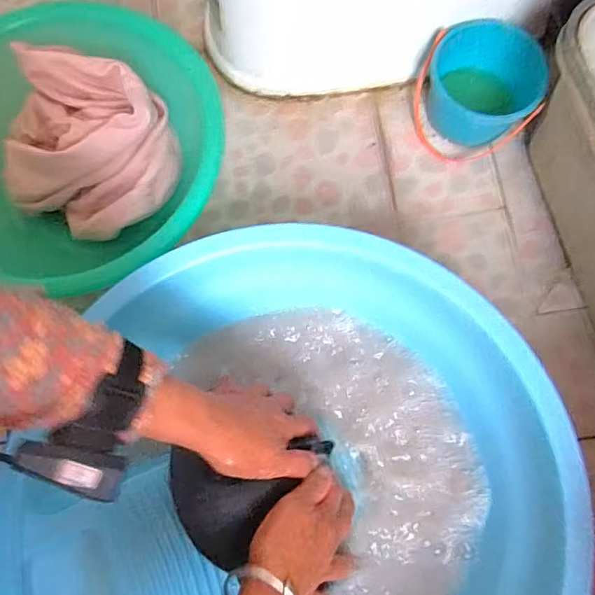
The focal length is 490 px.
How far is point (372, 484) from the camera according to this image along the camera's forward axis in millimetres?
519

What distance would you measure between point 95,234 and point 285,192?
247 millimetres

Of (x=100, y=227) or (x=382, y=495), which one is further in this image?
(x=100, y=227)

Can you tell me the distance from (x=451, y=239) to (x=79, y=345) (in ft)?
1.601

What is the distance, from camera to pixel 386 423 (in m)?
0.525

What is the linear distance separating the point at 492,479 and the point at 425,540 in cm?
9.2

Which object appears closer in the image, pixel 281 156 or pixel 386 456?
pixel 386 456

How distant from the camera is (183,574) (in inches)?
17.50

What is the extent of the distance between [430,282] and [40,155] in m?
0.436

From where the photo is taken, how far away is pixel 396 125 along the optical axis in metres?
0.700

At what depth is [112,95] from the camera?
59.8 centimetres

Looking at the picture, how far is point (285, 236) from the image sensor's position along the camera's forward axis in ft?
1.584

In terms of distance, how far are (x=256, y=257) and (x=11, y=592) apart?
353mm

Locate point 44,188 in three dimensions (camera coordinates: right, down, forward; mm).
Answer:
(-290, -125, 566)

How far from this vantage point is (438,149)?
700 mm

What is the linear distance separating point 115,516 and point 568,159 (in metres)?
0.632

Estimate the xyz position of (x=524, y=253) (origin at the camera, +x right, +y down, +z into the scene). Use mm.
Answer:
(299, -58, 651)

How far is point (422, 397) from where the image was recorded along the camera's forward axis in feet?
1.726

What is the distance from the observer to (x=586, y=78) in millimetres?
511

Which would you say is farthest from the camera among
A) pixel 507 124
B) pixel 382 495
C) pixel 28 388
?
pixel 507 124

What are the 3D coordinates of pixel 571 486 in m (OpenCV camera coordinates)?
(0.247, 0.170, 0.445)

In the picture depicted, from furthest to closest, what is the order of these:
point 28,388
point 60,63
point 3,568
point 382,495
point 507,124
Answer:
1. point 507,124
2. point 60,63
3. point 382,495
4. point 3,568
5. point 28,388

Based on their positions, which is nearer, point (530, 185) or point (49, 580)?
point (49, 580)
